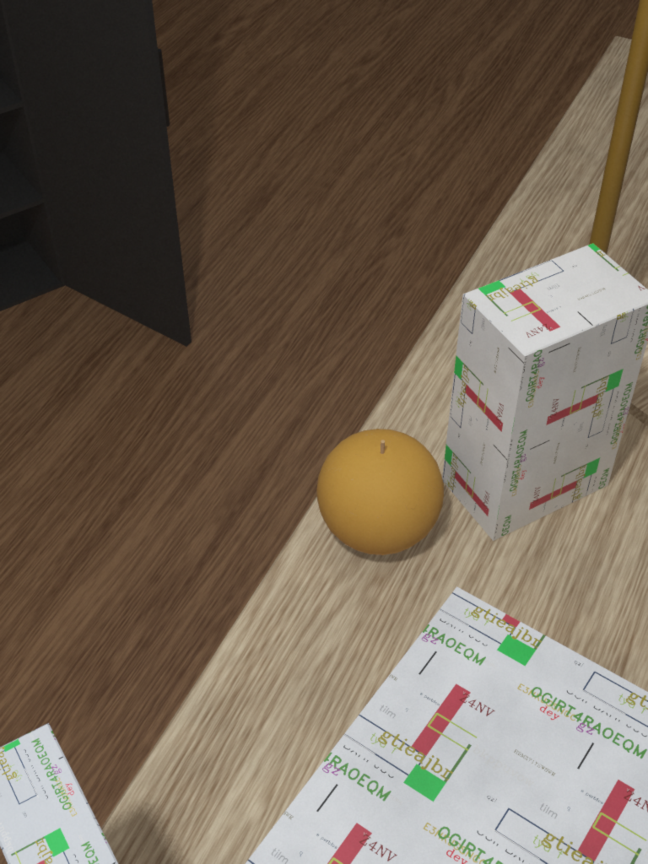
The depth of point x=469, y=637 is 0.72 metres.
Point x=378, y=440 lies at roughly 0.73 metres from the camera.
The Euclidean distance from the box at x=542, y=387 to point x=378, y=440 measures 0.11 metres.
The camera sees point x=164, y=755 at a depth of 0.67 metres.
From the viewpoint of this photo, the box at x=542, y=387 is 0.68 metres away.
